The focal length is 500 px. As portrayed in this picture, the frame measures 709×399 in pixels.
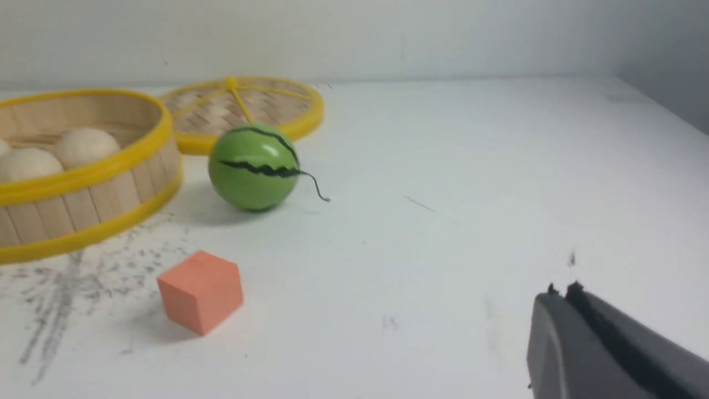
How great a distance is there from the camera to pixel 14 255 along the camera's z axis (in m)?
0.381

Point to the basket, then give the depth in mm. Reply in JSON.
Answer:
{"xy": [82, 199], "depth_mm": 384}

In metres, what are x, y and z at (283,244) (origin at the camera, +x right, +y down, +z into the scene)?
(-0.065, 0.028, 0.400)

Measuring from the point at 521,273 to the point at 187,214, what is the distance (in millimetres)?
282

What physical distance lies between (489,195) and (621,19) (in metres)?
0.427

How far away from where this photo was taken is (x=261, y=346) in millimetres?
310

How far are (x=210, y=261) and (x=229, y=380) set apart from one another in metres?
0.079

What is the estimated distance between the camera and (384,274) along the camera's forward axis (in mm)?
367

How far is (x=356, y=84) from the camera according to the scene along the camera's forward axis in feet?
2.402

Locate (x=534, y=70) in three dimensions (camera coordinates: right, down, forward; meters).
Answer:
(0.250, -0.203, 0.743)

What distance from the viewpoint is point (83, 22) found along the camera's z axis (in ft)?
2.293

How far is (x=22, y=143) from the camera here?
0.506 m

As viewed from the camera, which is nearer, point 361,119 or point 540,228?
point 540,228

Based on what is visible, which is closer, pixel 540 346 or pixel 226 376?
pixel 540 346

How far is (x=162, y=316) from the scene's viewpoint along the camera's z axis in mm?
334

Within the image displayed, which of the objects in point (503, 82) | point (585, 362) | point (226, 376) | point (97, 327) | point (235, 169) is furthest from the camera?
point (503, 82)

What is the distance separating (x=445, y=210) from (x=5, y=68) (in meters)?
0.693

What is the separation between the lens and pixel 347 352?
305mm
